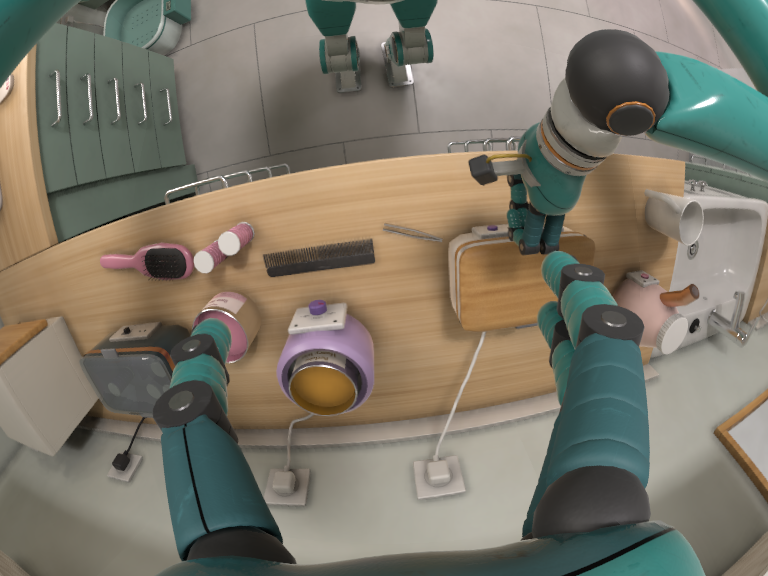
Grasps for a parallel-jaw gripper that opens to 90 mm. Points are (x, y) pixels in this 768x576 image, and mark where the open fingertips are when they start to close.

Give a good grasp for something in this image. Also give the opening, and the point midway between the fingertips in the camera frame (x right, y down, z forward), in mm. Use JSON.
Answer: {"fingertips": [[238, 329], [265, 321]], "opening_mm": 52, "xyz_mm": [-212, 61, 490]}

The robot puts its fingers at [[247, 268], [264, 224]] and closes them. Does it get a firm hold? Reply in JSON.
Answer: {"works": false, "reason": "slips"}

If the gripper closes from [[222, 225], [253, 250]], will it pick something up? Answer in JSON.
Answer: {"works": true}

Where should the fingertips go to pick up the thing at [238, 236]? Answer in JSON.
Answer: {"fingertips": [[227, 222], [247, 253]]}

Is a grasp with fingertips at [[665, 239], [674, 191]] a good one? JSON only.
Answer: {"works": true}

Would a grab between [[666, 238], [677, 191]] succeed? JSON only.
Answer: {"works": true}

